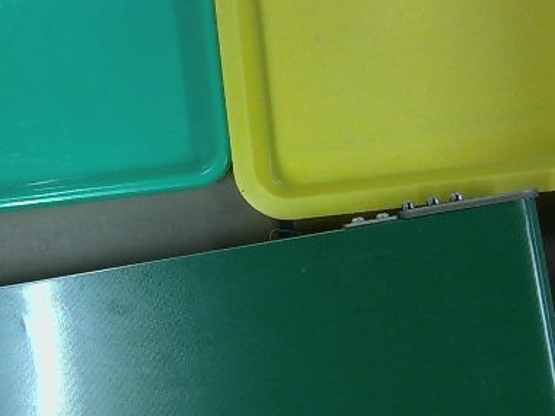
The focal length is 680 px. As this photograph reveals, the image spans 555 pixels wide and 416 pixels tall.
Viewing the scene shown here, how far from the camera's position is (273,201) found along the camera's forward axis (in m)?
0.449

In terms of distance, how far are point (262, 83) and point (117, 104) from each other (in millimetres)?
106

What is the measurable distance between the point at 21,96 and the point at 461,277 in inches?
13.03

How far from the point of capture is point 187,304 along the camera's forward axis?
1.354ft

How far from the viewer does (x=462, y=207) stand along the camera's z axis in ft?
1.325

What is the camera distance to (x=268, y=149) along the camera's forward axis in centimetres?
47.2

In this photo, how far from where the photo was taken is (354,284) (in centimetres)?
40.7

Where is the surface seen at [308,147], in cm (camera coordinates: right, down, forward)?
(2.1, -4.2, 47.7)

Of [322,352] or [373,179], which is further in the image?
[373,179]

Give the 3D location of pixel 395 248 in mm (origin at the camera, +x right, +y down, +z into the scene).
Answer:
(70, 24, 406)

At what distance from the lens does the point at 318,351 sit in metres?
0.407

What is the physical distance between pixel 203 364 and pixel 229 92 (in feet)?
0.587

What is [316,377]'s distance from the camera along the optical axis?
406 millimetres

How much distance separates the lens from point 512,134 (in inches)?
18.49

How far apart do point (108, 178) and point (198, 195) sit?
0.212 ft

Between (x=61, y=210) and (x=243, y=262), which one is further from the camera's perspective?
(x=61, y=210)

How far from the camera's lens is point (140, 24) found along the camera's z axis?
48.6 cm

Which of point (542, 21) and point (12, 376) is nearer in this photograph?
point (12, 376)

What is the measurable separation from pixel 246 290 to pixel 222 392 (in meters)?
0.064

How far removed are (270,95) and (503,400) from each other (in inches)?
9.83

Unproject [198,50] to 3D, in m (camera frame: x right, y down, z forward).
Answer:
(-0.055, -0.111, 0.479)
